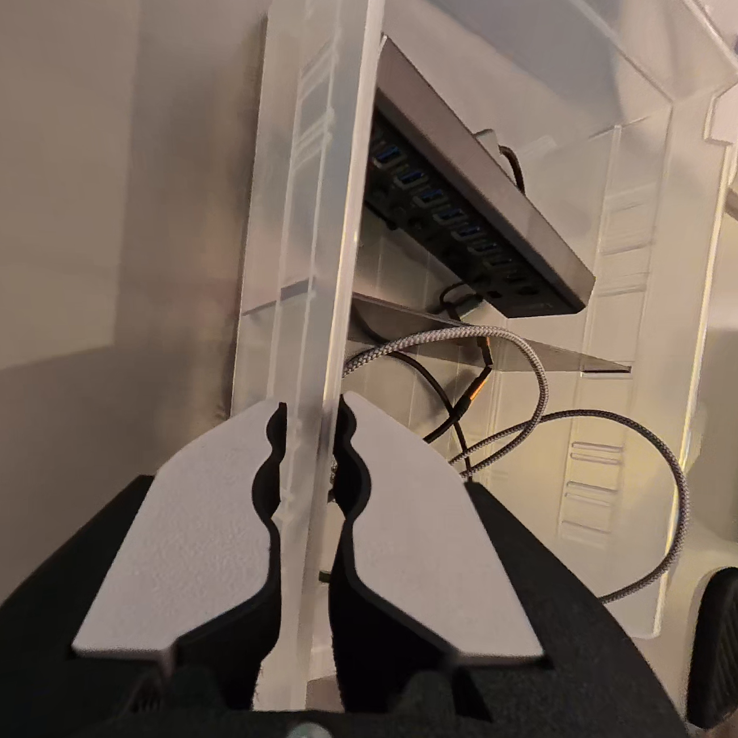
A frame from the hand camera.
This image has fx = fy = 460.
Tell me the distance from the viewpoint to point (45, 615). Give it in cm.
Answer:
5.7
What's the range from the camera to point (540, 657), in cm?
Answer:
6.1
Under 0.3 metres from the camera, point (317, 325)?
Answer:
Yes.
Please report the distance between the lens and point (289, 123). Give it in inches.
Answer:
6.8
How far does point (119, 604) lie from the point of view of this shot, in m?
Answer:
0.060
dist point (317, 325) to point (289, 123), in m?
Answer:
0.084
